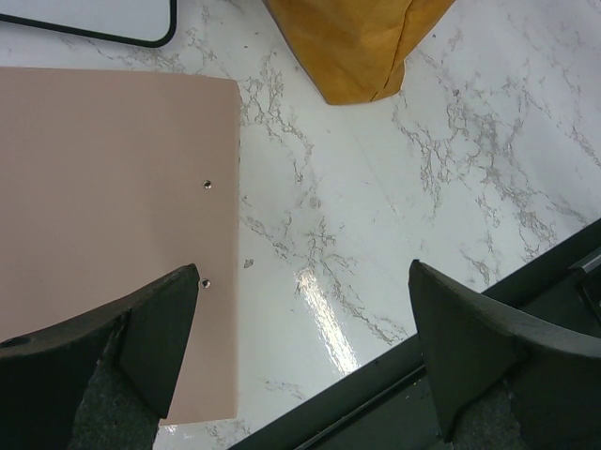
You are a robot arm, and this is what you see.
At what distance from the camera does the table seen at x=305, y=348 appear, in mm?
351
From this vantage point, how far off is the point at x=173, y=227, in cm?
31.8
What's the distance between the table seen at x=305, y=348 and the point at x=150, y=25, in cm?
33.5
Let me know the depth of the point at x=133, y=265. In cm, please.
30.6
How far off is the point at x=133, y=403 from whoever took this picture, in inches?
4.0
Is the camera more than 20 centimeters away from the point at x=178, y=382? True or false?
True.
